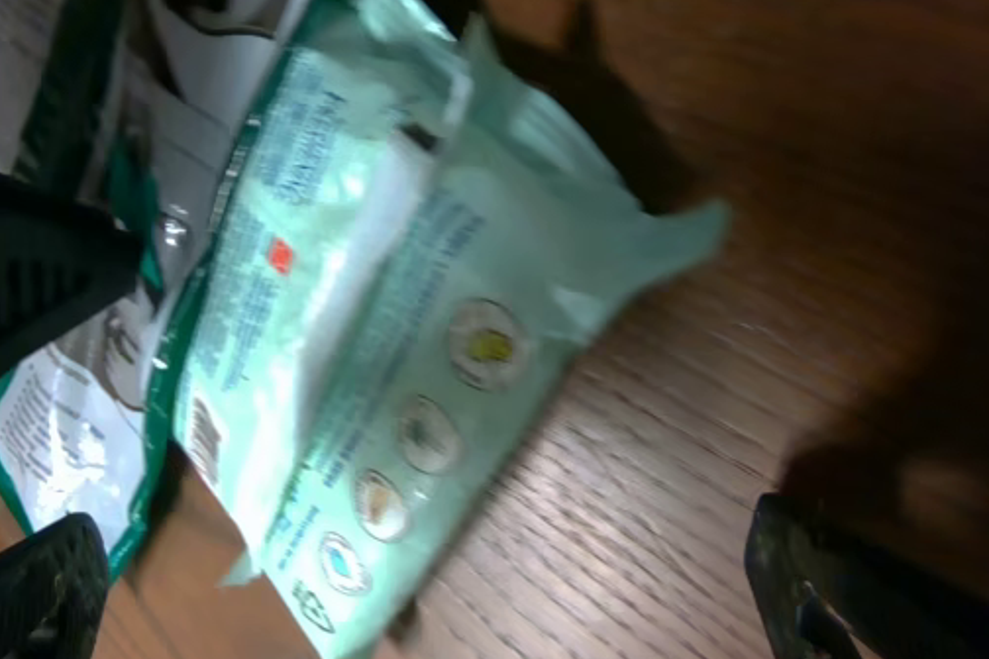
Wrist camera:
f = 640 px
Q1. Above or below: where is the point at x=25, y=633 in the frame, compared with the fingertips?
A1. Below

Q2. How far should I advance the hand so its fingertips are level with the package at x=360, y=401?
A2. Approx. 1.9 centimeters

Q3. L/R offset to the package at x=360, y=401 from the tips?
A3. 0.9 centimeters left

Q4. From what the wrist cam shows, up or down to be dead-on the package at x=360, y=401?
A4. Up

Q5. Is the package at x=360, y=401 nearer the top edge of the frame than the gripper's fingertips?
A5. Yes

